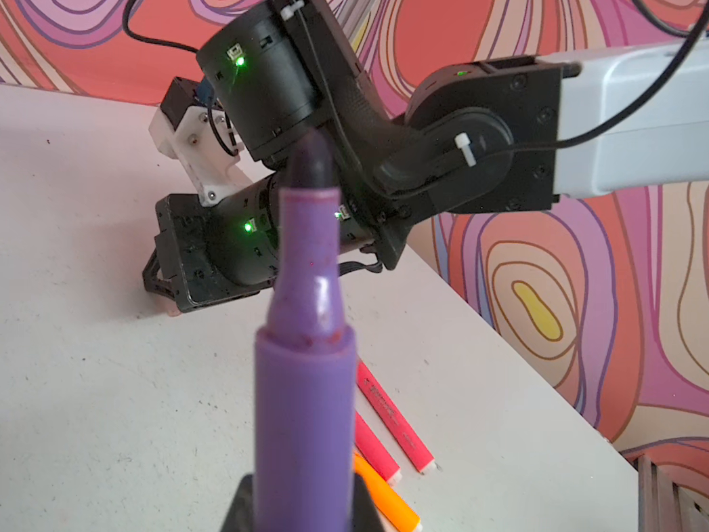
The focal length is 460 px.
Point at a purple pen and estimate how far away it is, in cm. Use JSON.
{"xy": [307, 358], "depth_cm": 5.8}
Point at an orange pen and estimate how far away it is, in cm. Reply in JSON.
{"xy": [406, 516], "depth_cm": 31.4}
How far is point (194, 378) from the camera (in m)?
0.322
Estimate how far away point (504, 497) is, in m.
0.402
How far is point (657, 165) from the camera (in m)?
0.201
